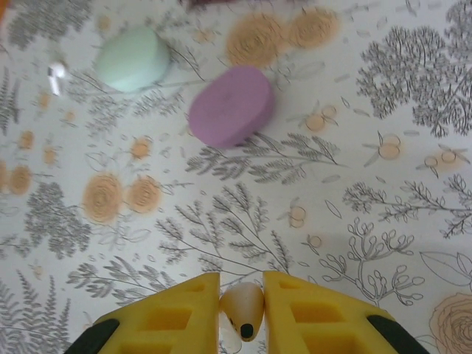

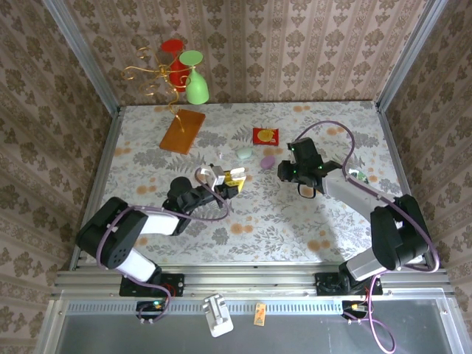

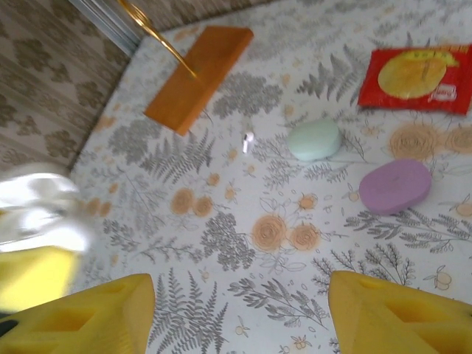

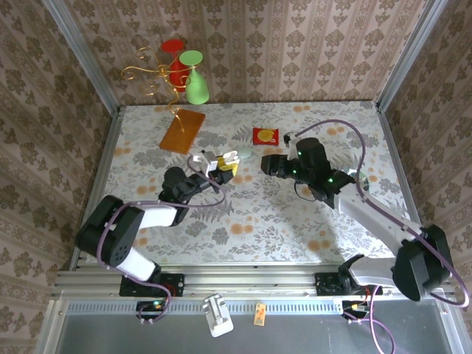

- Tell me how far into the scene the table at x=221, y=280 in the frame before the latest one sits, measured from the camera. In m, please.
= 0.327
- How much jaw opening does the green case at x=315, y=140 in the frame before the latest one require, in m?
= 0.059
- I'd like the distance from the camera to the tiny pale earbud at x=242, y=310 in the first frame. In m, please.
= 0.079
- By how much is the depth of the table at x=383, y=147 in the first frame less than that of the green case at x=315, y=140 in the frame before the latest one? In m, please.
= 0.140
